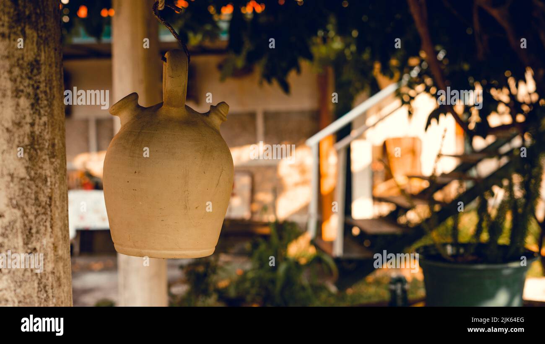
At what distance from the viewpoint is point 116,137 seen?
3.37ft

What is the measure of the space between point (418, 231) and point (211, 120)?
11.3 feet

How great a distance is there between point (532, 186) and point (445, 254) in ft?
2.08

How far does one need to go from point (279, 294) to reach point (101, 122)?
4.78m

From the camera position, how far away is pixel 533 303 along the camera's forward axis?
9.34 feet

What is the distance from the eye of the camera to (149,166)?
95 centimetres

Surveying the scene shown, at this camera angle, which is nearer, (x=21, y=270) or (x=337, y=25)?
(x=21, y=270)

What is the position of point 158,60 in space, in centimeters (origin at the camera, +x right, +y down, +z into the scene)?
(-66, -65, 279)

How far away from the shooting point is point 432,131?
6.81m

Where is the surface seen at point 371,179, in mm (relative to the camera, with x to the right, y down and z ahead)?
(1245, 95, 6031)

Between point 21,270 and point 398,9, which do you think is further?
point 398,9

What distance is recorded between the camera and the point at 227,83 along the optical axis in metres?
7.50

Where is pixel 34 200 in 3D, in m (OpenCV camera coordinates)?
(-0.62, 0.07, 1.24)

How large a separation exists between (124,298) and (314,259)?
2.30 m

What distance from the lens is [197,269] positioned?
4.50m

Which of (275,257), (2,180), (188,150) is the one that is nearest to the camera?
(188,150)

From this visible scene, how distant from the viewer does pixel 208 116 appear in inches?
43.8

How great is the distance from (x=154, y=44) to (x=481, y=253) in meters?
2.26

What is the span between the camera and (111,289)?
5.34 metres

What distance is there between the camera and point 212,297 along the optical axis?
4422mm

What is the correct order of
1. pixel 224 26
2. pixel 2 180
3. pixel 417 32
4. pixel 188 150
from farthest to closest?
pixel 224 26
pixel 417 32
pixel 2 180
pixel 188 150

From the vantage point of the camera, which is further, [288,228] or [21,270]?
[288,228]

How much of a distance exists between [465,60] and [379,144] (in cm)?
364
